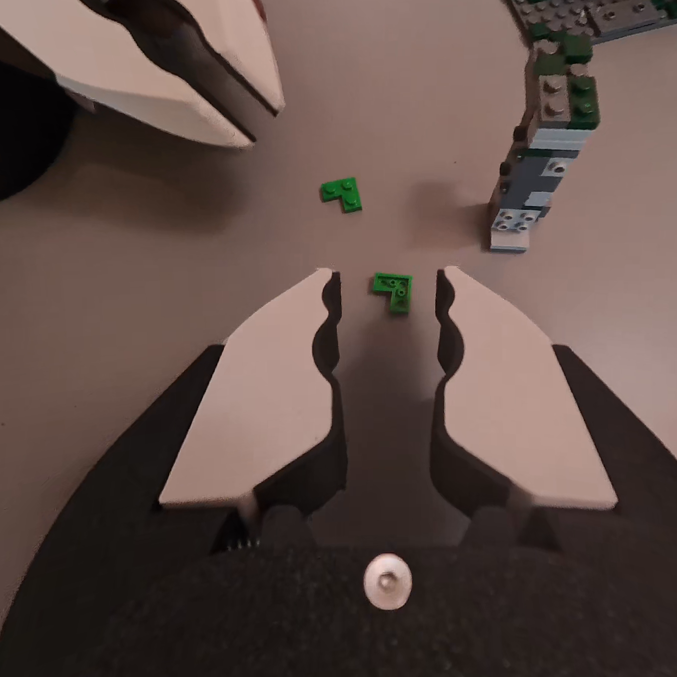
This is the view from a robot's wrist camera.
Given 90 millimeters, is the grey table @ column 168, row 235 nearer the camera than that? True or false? False
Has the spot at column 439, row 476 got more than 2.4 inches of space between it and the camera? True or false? True
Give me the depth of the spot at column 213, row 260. ~18 centimeters
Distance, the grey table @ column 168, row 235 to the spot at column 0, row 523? ~13 centimeters
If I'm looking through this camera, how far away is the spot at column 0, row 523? ~17 centimeters
